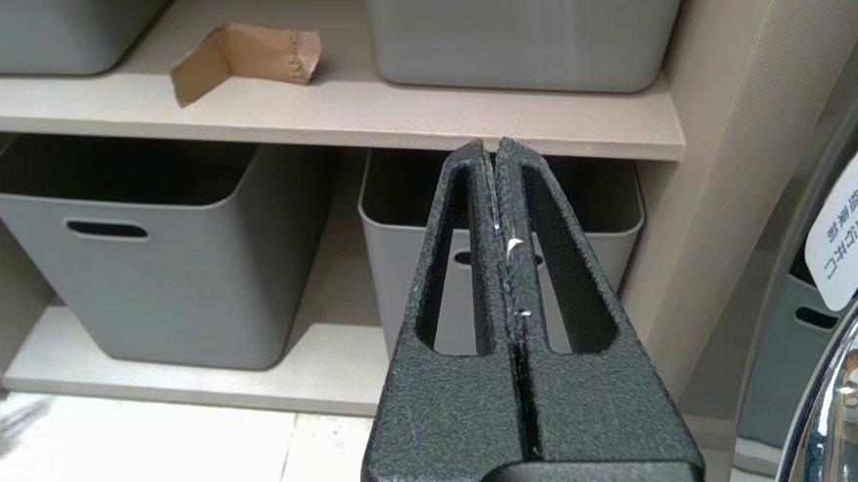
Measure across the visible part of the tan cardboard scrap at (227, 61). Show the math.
True size ≈ 11.6 cm
Opposite edges: (171, 71), (320, 45)
Apparent size = √((320 - 171)² + (71 - 45)²) = 151 px
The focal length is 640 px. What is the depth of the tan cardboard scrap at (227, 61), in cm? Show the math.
Depth = focal length · true size / apparent size = 640 · 11.6 / 151 = 49.2 cm
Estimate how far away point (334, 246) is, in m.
0.906
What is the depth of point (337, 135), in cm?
49.3
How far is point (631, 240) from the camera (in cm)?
56.5
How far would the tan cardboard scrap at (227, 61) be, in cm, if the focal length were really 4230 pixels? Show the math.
Depth = focal length · true size / apparent size = 4230 · 11.6 / 151 = 325.0 cm
